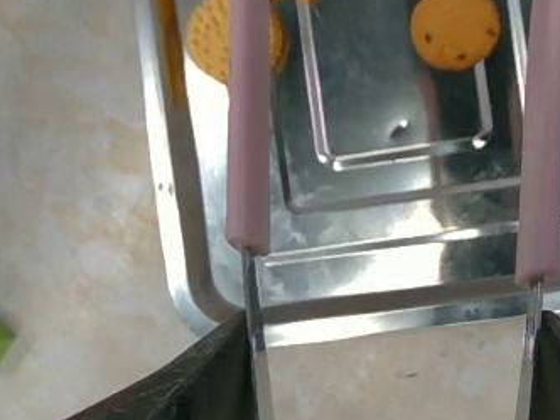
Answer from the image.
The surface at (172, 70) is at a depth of 40.2cm.
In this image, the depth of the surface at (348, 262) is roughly 37.5cm.
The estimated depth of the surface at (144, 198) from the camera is 41.0cm.
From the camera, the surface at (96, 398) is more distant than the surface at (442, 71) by 5.5cm.
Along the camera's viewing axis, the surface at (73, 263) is 42.2cm out.
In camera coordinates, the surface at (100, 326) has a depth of 41.7cm.
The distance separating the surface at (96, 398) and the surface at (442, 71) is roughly 25.5cm.
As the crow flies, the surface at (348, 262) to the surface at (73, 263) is 15.2cm.
